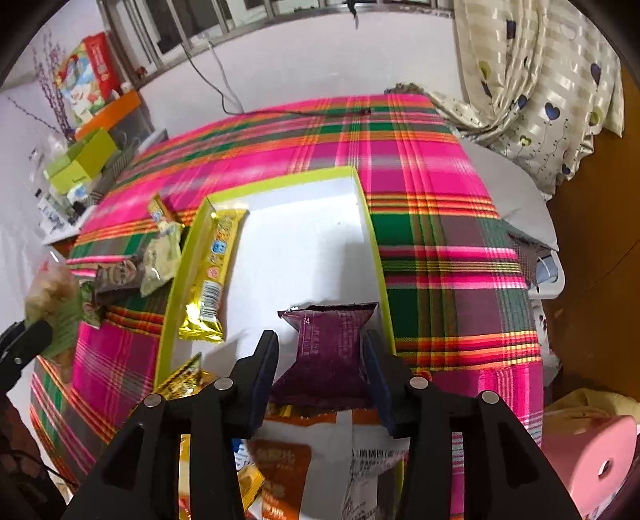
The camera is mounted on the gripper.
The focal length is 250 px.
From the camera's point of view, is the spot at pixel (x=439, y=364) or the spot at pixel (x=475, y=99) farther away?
the spot at pixel (x=475, y=99)
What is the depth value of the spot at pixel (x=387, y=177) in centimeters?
~24.1 centimetres
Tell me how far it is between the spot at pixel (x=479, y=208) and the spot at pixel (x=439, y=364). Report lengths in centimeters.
~15.7 centimetres
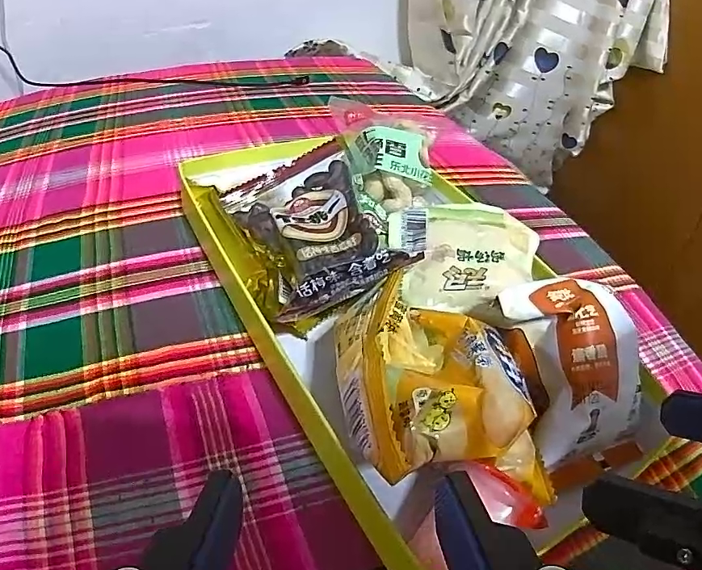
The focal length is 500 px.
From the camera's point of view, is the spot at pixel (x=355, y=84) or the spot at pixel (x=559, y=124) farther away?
the spot at pixel (x=559, y=124)
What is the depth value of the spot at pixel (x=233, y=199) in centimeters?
~24.9 centimetres
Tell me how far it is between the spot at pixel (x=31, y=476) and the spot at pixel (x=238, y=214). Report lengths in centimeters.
~15.7 centimetres
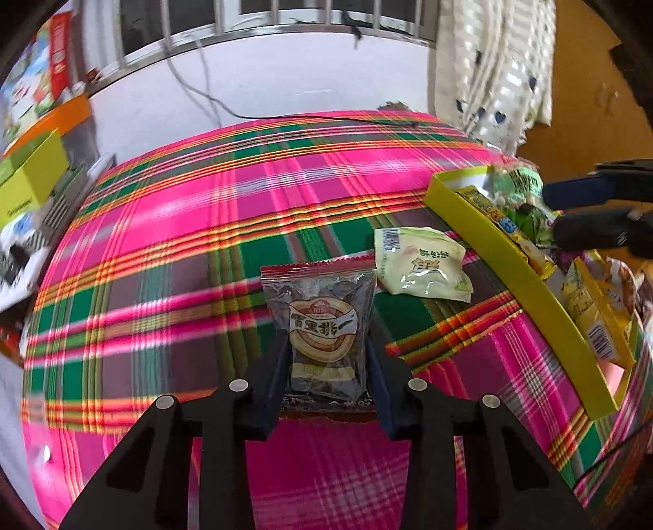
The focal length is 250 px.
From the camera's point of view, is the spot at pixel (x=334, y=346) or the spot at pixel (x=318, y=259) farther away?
the spot at pixel (x=318, y=259)
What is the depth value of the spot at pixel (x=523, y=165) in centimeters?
~19.9 centimetres
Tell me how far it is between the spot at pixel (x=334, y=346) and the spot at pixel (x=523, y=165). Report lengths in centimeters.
~28.6 centimetres
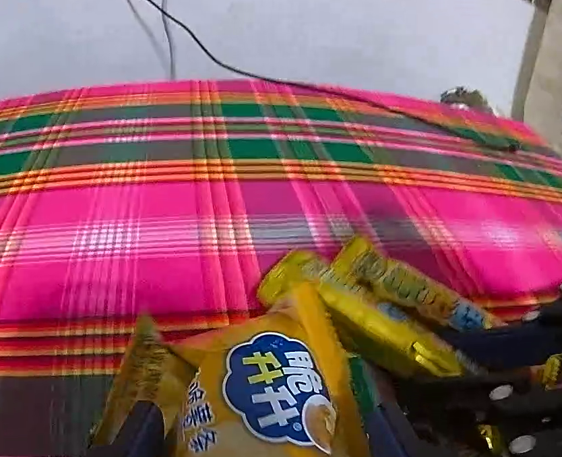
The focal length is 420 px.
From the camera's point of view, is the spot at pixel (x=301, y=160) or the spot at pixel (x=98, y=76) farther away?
the spot at pixel (x=98, y=76)
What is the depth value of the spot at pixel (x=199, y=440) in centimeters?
~9.4 centimetres
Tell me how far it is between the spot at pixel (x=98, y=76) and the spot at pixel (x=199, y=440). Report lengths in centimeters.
~63.6 centimetres
